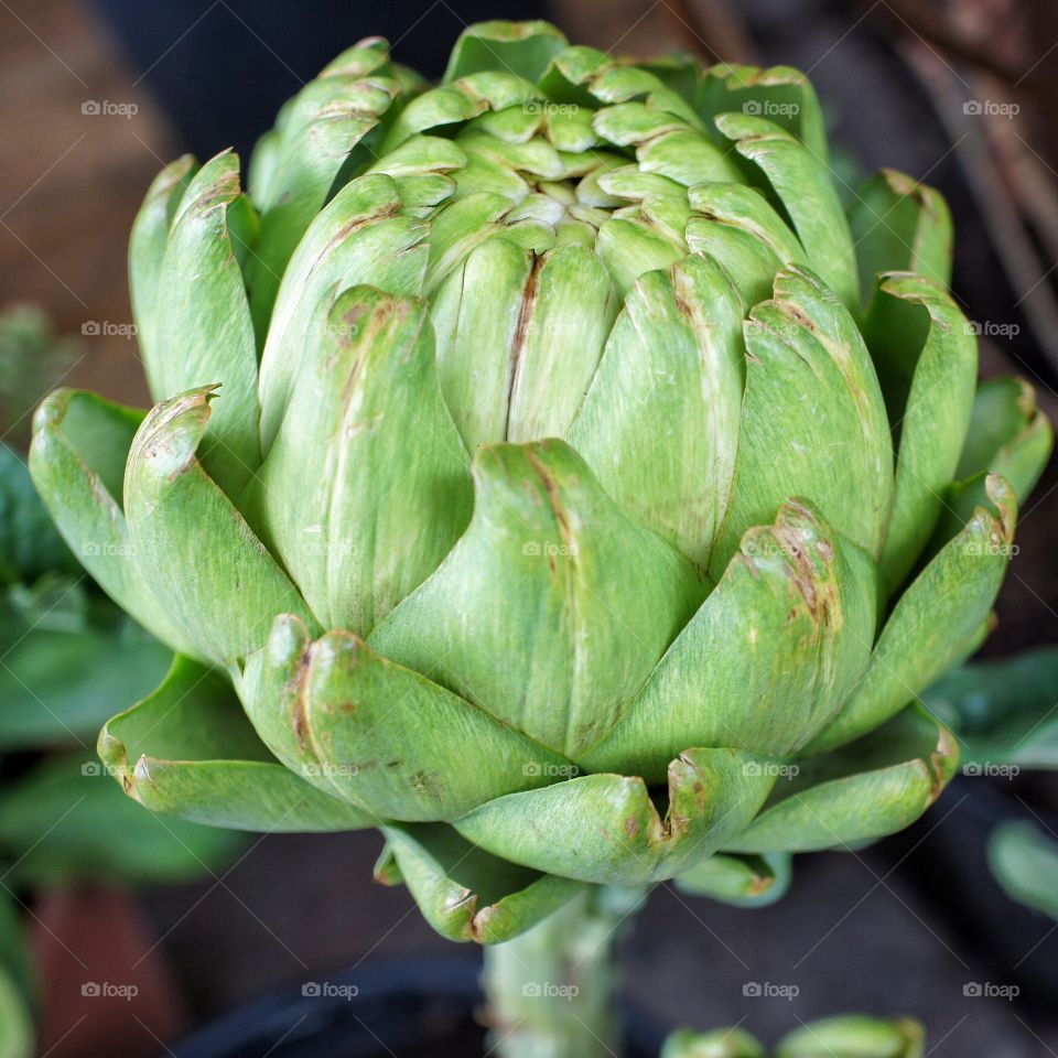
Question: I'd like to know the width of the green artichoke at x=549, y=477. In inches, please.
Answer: About 4.1 in

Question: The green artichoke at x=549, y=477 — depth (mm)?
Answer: About 191 mm

